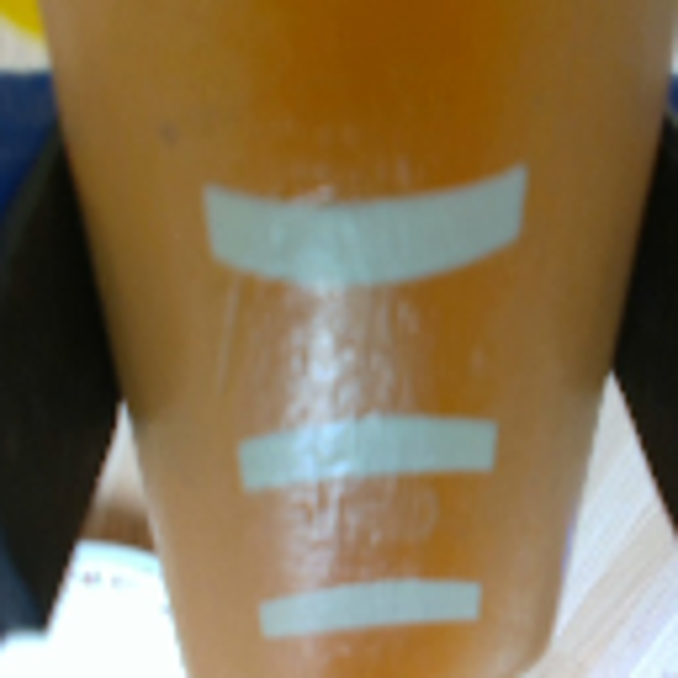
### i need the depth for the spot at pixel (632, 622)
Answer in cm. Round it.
approximately 42 cm

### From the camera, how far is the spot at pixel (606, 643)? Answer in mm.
approximately 427 mm

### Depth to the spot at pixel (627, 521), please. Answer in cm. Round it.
approximately 38 cm

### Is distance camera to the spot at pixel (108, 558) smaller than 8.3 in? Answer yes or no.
no

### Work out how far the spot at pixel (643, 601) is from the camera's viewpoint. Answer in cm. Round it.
approximately 41 cm

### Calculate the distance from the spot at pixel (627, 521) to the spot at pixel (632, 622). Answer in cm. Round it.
approximately 7 cm

